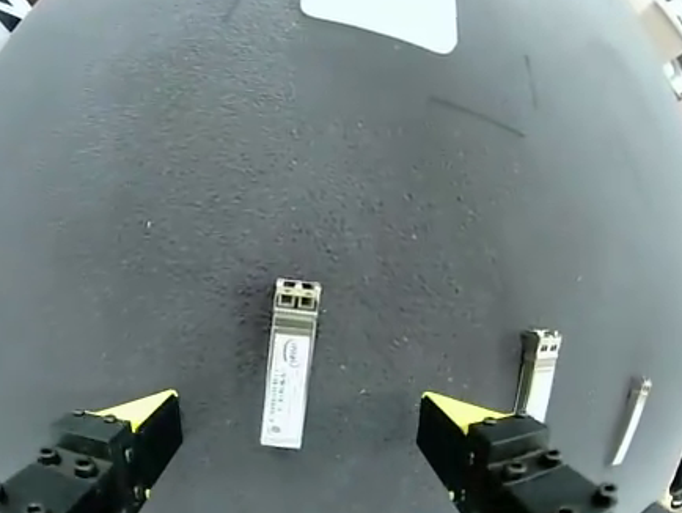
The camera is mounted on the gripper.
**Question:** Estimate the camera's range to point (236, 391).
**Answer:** Roughly 0.10 metres from the viewpoint.

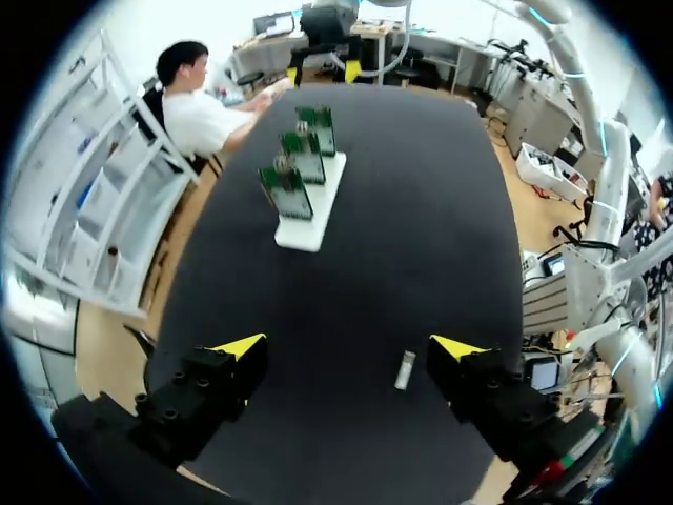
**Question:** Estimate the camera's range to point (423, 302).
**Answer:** Roughly 0.32 metres from the viewpoint.

